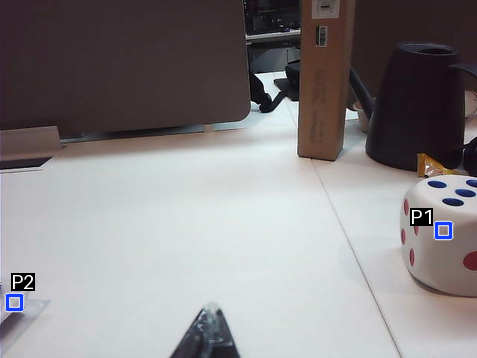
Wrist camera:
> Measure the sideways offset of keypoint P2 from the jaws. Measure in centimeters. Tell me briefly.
20.1cm left, roughly.
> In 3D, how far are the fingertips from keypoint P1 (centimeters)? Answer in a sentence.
I'd put it at 24.7cm.
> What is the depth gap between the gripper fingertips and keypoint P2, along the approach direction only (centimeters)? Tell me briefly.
Roughly 13.7cm.
